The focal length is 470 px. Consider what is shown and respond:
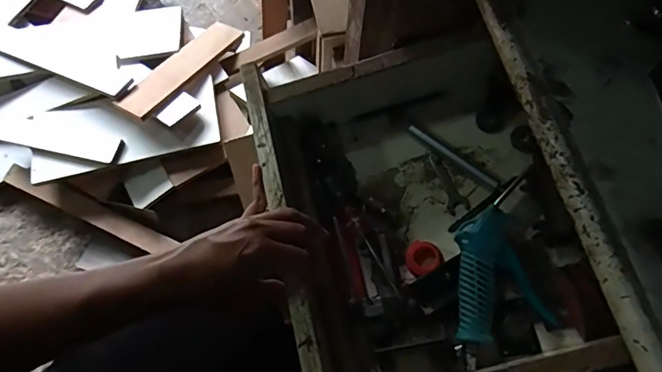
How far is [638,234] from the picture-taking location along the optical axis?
0.355 meters

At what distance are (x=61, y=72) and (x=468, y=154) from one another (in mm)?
1137

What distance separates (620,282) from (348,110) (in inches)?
13.27

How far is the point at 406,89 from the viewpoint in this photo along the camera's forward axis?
566 millimetres

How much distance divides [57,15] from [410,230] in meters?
1.364

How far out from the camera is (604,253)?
0.356 m

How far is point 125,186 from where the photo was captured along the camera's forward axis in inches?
46.89

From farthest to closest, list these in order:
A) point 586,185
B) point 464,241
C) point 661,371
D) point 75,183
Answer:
point 75,183 → point 464,241 → point 586,185 → point 661,371

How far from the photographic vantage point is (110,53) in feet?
4.185

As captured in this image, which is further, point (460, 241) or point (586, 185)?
point (460, 241)

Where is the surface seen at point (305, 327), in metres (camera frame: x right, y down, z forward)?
(-0.022, 0.124, 0.411)

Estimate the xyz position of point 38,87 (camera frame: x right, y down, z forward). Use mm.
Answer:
(-777, -263, 1245)

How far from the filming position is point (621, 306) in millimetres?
344

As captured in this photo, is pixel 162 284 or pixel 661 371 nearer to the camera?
pixel 661 371

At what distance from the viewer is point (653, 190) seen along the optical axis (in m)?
0.368

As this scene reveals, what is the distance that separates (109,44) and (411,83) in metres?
1.052

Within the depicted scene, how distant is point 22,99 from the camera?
4.132ft

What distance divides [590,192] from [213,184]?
38.81 inches

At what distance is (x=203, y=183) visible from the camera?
3.967ft

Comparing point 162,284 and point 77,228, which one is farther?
point 77,228

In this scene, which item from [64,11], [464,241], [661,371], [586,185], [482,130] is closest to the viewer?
[661,371]

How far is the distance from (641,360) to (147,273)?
38.3cm

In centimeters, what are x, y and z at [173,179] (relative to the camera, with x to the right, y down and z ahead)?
(-40.2, -1.6, 119.6)
